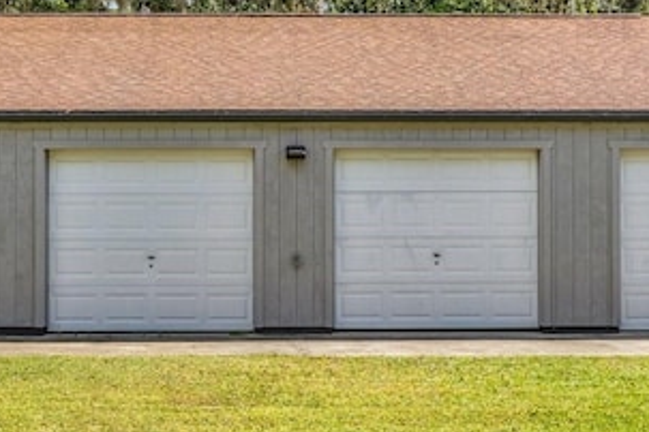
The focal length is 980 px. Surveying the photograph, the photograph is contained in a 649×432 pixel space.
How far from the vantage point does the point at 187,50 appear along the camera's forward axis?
504 inches

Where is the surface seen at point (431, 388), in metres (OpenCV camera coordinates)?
(0.84, 1.36, 7.87)

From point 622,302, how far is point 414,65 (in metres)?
3.83

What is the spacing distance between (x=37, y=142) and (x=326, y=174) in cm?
333

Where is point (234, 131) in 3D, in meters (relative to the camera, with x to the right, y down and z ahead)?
(-1.03, -0.97, 11.18)

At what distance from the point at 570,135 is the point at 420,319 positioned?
2.74 m

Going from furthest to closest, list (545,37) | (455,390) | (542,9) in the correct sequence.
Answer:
(542,9), (545,37), (455,390)

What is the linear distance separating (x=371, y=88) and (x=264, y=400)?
5.42 metres

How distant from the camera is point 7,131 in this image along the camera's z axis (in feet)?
36.0

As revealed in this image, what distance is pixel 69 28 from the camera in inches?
527

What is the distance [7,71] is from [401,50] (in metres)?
5.10

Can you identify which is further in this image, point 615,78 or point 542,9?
point 542,9

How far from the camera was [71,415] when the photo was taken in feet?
22.1

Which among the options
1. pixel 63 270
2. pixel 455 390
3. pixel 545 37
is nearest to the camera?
pixel 455 390

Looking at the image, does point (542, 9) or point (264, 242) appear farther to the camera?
point (542, 9)

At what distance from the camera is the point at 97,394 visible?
24.6 ft

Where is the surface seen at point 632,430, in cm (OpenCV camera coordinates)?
(198, 138, 650)

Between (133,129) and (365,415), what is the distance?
546 centimetres

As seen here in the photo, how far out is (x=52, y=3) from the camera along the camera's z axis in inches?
874

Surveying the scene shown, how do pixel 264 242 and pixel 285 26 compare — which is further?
pixel 285 26

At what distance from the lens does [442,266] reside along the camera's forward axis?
453 inches

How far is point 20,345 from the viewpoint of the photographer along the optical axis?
1028 cm

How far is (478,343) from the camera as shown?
10.7 meters
